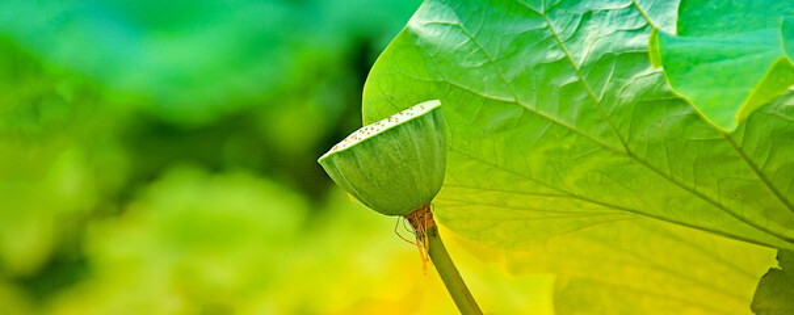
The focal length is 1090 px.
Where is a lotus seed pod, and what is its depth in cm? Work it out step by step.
Location: (393, 160)
Edge pixels: (340, 185), (445, 134)
Apparent size = √((445 − 340)² + (185 − 134)²) = 117 px
Physical size ≈ 8.1 cm
Distance from the camera = focal length × physical size / apparent size = 1090 × 8.1 / 117 = 75.5 cm
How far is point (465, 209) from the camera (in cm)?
99.7
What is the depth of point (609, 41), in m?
0.813
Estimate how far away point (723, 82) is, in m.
0.754
